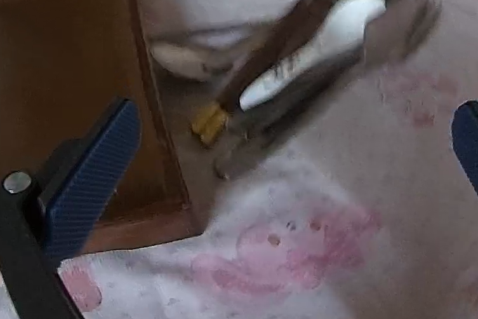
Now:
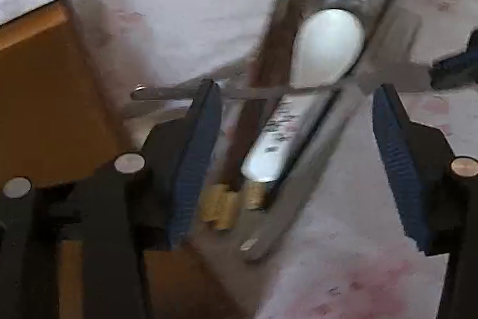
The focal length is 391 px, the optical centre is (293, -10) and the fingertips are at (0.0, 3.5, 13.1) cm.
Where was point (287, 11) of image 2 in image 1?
out of view
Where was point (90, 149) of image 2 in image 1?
[118, 60]
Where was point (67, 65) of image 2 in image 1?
out of view
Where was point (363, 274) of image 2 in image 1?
[326, 217]
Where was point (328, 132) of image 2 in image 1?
[334, 88]
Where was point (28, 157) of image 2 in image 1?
[56, 58]
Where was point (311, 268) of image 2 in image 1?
[276, 197]
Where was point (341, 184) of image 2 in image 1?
[333, 131]
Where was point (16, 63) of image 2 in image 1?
out of view
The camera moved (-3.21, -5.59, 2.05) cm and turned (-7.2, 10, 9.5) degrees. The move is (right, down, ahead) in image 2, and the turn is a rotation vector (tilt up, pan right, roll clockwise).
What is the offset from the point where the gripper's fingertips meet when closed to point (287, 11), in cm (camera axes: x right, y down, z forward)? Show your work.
In image 1: out of view, so can't triangulate
Depth ≈ 29.7 cm
Right of the camera = (x - centre x) · depth / focal length = (287 - 293) · 29.7 / 391 = -0.5 cm
Down from the camera = (y - centre y) · depth / focal length = (11 - (-10)) · 29.7 / 391 = 1.6 cm
From the fingertips = (right, down, depth) - fingertips = (-0.5, 1.6, 29.7) - (0.0, 3.5, 13.1) = (-0.5, -1.9, 16.6) cm
Between the fingers? no
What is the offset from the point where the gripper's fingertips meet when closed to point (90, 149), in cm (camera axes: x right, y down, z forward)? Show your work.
In image 1: (118, 60)
Lens distortion: too large to triangulate
Depth ≈ 19.7 cm
Right of the camera ≈ -12.1 cm
Down from the camera ≈ 9.5 cm
From the fingertips = (right, down, depth) - fingertips = (-12.1, 9.5, 19.7) - (0.0, 3.5, 13.1) = (-12.1, 6.0, 6.6) cm
Between the fingers? no
